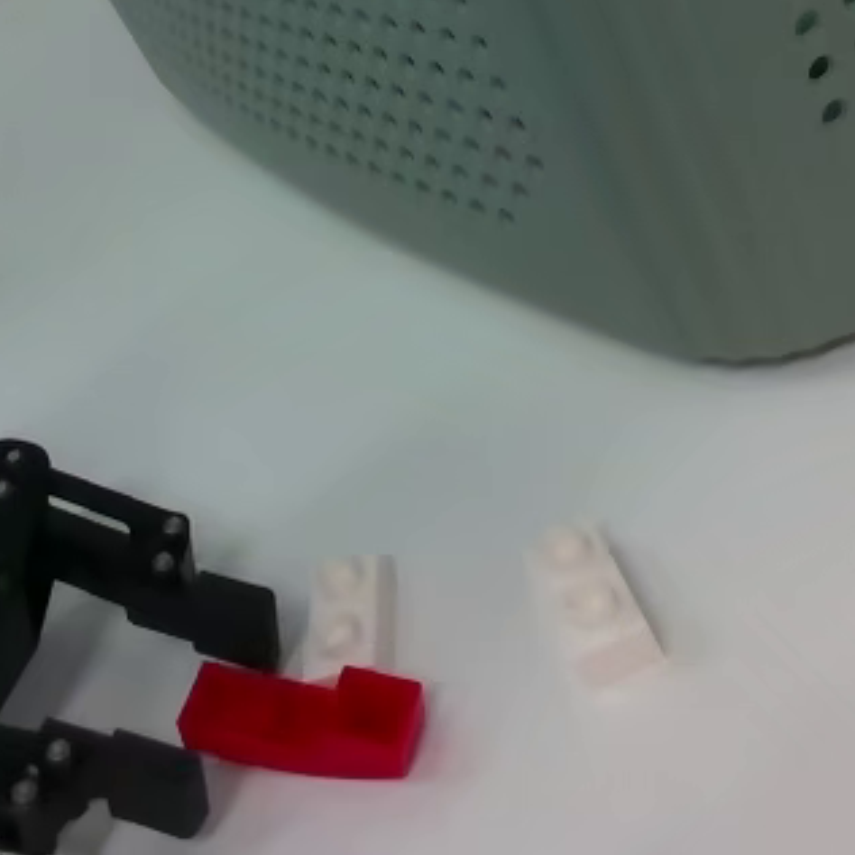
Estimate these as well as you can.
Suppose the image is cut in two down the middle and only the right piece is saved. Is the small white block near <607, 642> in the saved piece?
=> Yes.
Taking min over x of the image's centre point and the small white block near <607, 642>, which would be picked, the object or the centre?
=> The centre.
